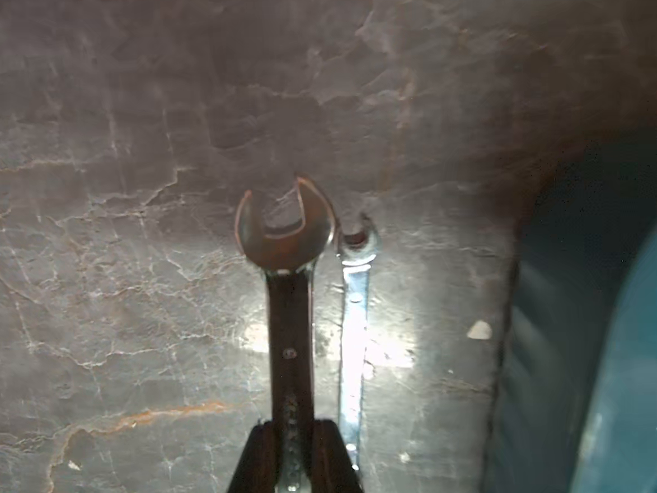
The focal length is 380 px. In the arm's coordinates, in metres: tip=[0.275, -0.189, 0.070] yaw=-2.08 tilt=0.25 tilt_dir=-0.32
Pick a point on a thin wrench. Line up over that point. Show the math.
Thin wrench: pixel (355, 329)
Spot straight below the gripper: (295, 439)
Error right in the picture ≈ 0.022 m
Error up in the picture ≈ -0.002 m
Picture right, in the arm's axes = (cos(yaw), sin(yaw)) = (cos(-2.08), sin(-2.08)) = (-0.487, -0.873)
Picture up, in the arm's axes = (-sin(yaw), cos(yaw)) = (0.873, -0.487)
Move = error right · picture right + error up · picture up = 0.022 · (-0.487, -0.873) + (-0.002) · (0.873, -0.487) = (-0.012, -0.018) m
Goal = tip + move = (0.275, -0.189) + (-0.012, -0.018) = (0.263, -0.207) m
Length of the move = √((-0.012)² + (-0.018)²) = 0.022 m
Lined up before the move (within 0.02 m)? 0.022 ≥ 0.02, so no
